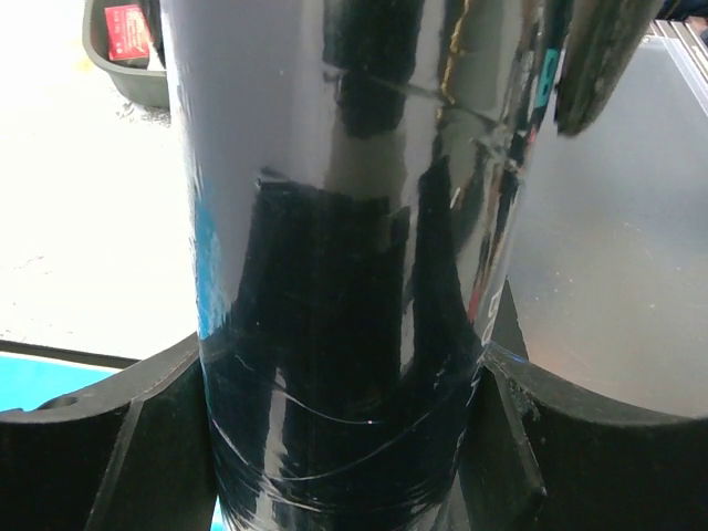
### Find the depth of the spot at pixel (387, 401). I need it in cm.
Approx. 7.8 cm

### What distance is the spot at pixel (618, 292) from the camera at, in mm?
Approx. 463 mm

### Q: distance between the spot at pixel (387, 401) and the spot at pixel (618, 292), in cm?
Approx. 48.0 cm

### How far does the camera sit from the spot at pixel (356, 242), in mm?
Approx. 64 mm

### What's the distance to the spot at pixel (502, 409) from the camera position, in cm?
Approx. 9.1 cm

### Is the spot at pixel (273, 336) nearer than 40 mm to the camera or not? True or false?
False

